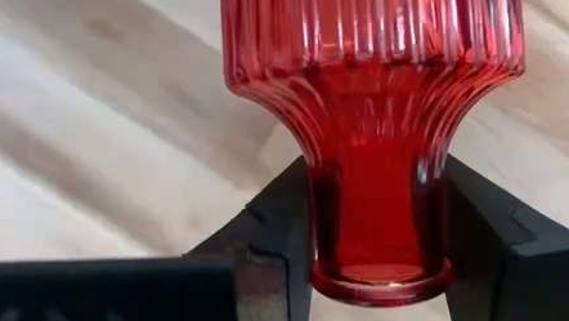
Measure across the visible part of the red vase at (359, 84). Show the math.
Actual size ≈ 5.8 cm
Edge pixels: (232, 90), (511, 79)
Apparent size = sqrt((511 - 232)^2 + (90 - 79)^2) = 279 px
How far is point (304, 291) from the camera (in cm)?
8.8
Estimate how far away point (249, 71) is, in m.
0.082
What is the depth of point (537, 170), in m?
0.177
